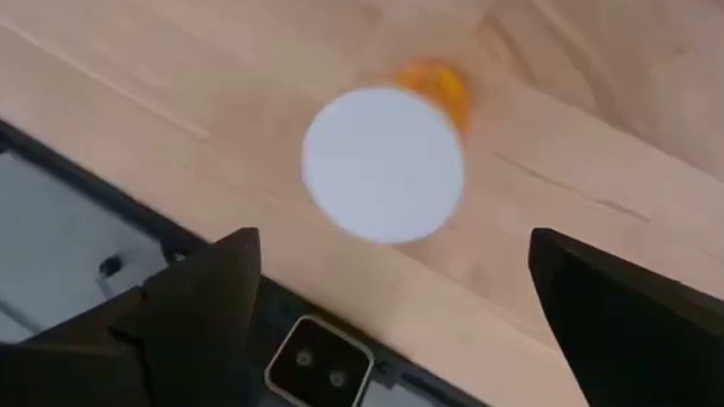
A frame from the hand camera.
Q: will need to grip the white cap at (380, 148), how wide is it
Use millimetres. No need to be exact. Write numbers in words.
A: Forty-three millimetres.
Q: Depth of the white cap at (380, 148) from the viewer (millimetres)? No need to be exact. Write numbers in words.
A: One hundred sixteen millimetres.
